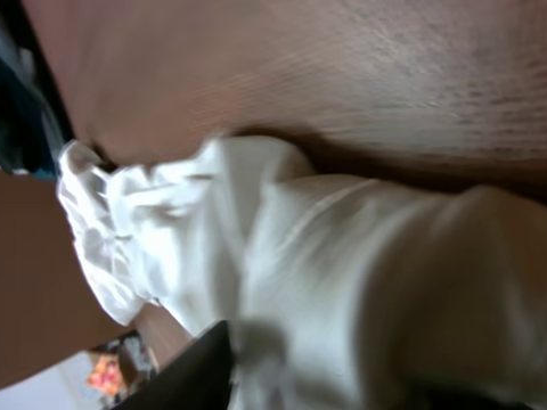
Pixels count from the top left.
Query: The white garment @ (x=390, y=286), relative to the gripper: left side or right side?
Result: Right
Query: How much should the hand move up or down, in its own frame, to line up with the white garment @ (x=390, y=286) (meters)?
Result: Up 0.026 m
